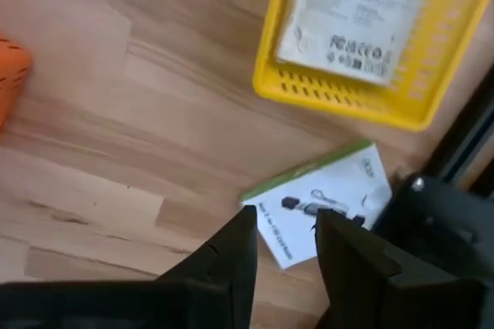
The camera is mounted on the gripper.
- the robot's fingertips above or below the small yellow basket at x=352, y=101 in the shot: below
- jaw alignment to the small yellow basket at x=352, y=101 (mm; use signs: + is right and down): [47, -27]
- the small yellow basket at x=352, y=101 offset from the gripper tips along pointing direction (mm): 97
